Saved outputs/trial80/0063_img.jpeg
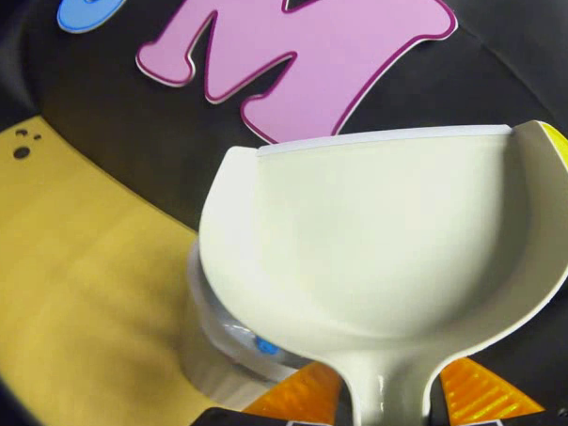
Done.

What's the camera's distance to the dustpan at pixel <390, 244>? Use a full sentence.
From the viewpoint of this photo, the dustpan at pixel <390, 244> is 0.155 m away.
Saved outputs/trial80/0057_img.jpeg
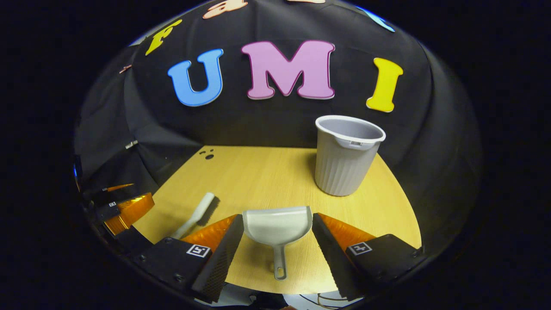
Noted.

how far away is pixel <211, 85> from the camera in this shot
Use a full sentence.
Pixel <211, 85> has a depth from the camera of 0.497 m.
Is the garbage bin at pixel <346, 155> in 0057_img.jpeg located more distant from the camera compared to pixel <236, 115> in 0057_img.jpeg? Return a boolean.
False
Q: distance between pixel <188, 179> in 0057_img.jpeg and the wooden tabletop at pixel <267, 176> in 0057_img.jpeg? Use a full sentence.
The 3D distance between pixel <188, 179> in 0057_img.jpeg and the wooden tabletop at pixel <267, 176> in 0057_img.jpeg comes to 0.379 m.
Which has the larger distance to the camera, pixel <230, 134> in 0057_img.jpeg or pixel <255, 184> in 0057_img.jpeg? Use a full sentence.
Between pixel <255, 184> in 0057_img.jpeg and pixel <230, 134> in 0057_img.jpeg, the one that lies farther from the camera is pixel <230, 134> in 0057_img.jpeg.
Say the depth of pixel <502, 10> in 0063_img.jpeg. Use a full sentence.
As far as I can tell, pixel <502, 10> in 0063_img.jpeg is 0.212 m from the camera.
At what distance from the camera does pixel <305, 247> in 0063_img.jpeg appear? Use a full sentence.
The camera depth at pixel <305, 247> in 0063_img.jpeg is 0.175 m.
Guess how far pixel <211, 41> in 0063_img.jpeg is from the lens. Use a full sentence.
The distance between the lens and pixel <211, 41> in 0063_img.jpeg is 0.351 m.
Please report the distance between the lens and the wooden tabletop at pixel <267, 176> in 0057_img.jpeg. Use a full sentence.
Looking through the camera, the wooden tabletop at pixel <267, 176> in 0057_img.jpeg is about 0.563 m away.
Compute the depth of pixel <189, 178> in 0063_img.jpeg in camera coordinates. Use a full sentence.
The z-distance from the camera to pixel <189, 178> in 0063_img.jpeg is 0.516 m.
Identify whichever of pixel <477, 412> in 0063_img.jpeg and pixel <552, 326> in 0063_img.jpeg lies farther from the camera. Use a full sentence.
Comparing pixel <552, 326> in 0063_img.jpeg and pixel <477, 412> in 0063_img.jpeg, the more distant object is pixel <552, 326> in 0063_img.jpeg.
